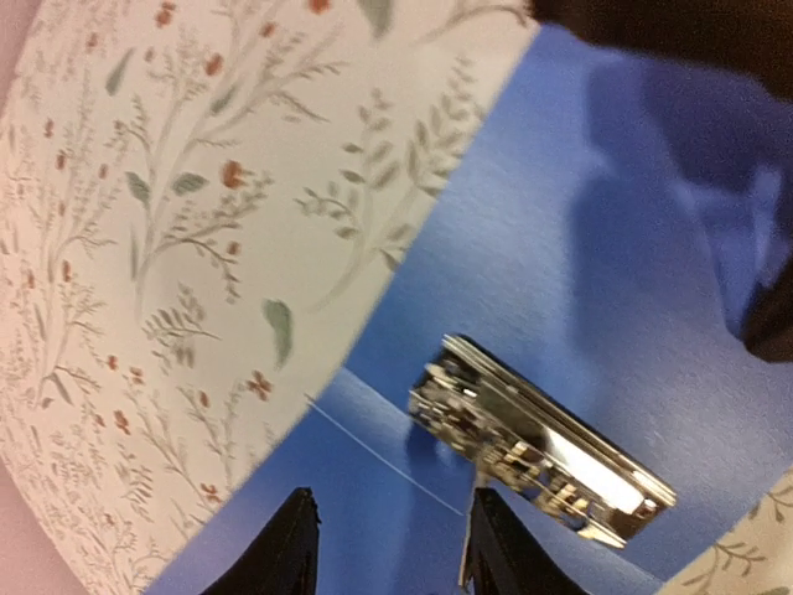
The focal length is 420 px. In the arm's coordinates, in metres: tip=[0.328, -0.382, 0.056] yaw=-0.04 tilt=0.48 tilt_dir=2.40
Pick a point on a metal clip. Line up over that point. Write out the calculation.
Metal clip: at (522, 439)
Going straight down, the gripper lands at: (445, 432)
Offset right in the picture ≈ 0.026 m
Offset up in the picture ≈ 0.001 m
Picture right, in the arm's axes = (cos(yaw), sin(yaw)) = (cos(-0.04), sin(-0.04)) = (0.999, -0.040)
Picture up, in the arm's axes = (-sin(yaw), cos(yaw)) = (0.040, 0.999)
Move = offset right × picture right + offset up × picture up = 0.026 × (0.999, -0.040) + 0.001 × (0.040, 0.999) = (0.026, 0.000) m
New position = tip + move = (0.328, -0.382) + (0.026, 0.000) = (0.354, -0.382) m
Length of the move = √(0.026² + 0.000²) = 0.026 m
Lined up before moving (within 0.02 m)? 0.026 ≥ 0.02, so no
